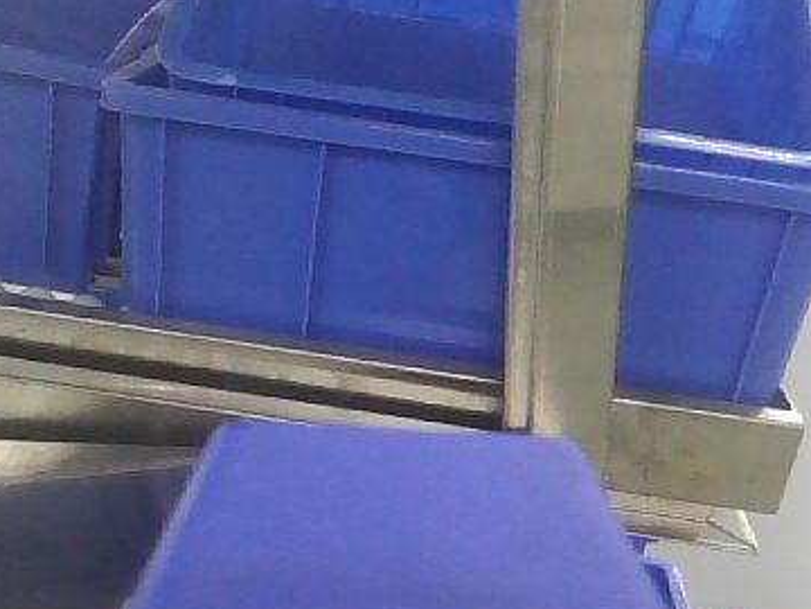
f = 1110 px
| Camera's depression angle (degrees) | 20 |
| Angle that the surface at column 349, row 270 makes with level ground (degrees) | 89 |
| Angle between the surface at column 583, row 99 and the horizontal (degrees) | 88 |
